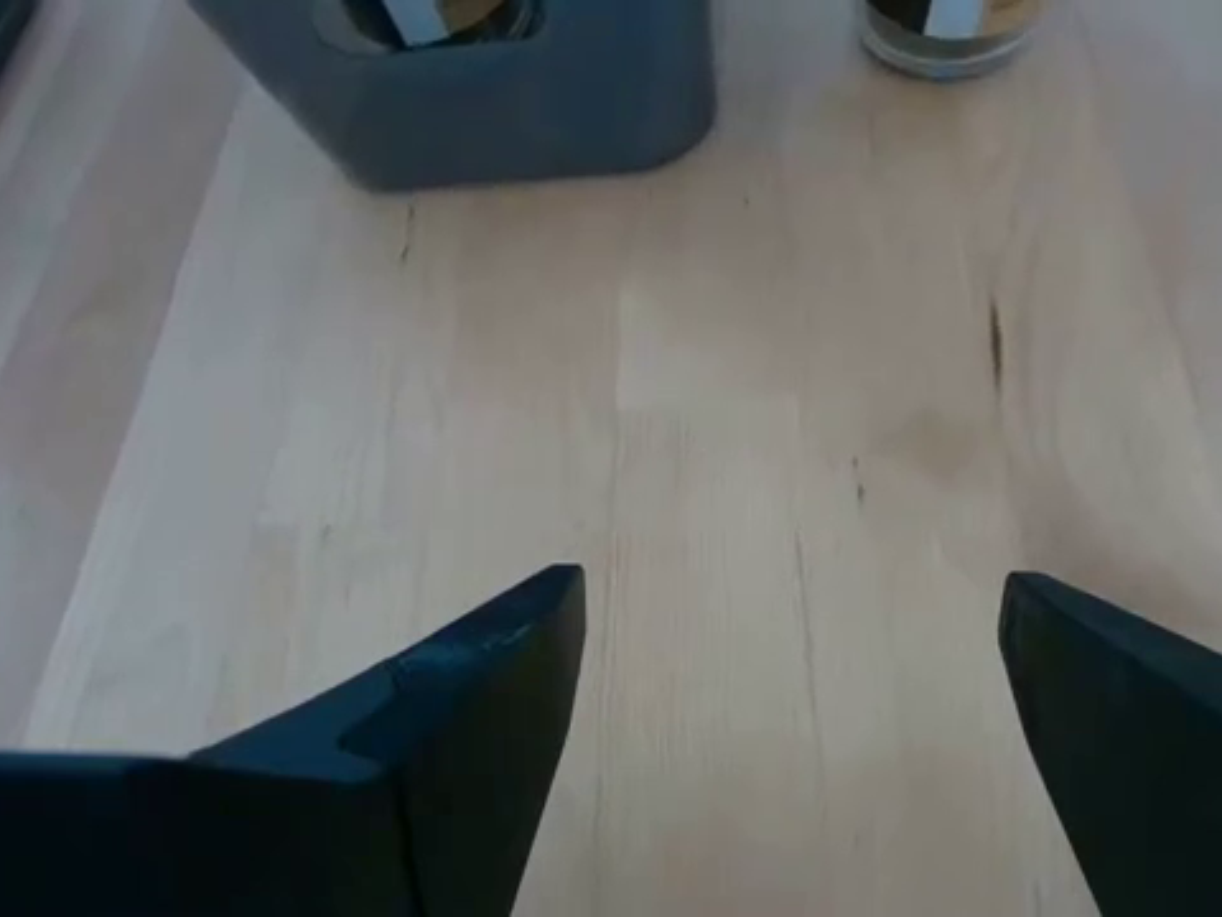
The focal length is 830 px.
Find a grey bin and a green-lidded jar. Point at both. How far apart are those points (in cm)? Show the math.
Grey bin: at (581, 100), depth ≈ 21.5 cm
Green-lidded jar: at (943, 39), depth ≈ 22.9 cm
Difference in the image plane ≈ 10.1 cm
Depth difference = 22.9 − 21.5 = 1.4 cm
Straight-line distance = √(difference in the image plane² + depth difference²) = √(10.1² + 1.4²) = 10.2 cm
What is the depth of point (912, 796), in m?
0.16
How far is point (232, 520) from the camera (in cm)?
20.9
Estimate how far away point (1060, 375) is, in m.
0.20
